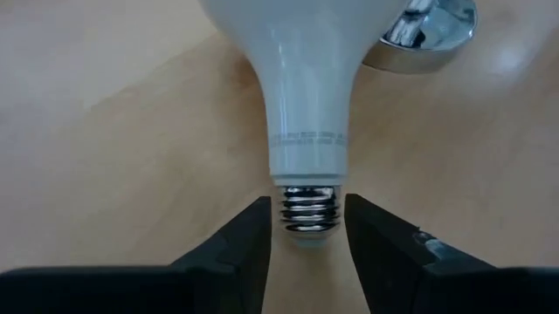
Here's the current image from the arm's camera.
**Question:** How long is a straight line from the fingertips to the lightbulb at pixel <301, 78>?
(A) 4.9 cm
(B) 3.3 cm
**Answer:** (A) 4.9 cm

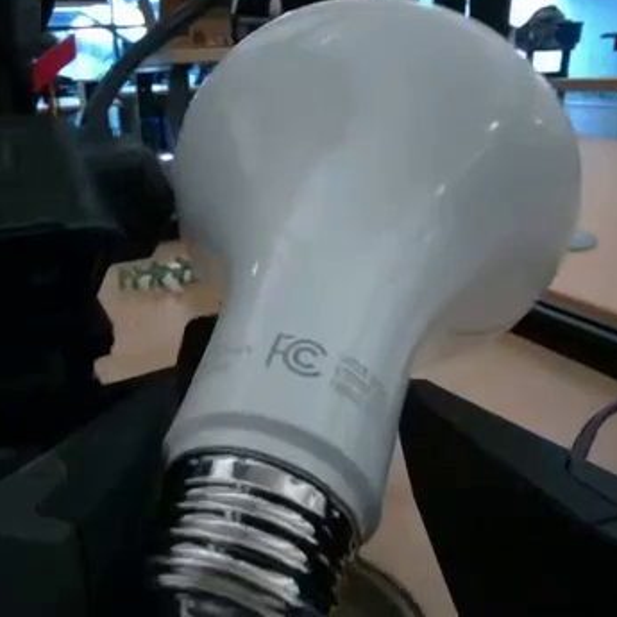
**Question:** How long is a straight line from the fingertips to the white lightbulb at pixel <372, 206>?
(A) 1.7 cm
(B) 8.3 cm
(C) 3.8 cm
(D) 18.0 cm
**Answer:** (C) 3.8 cm

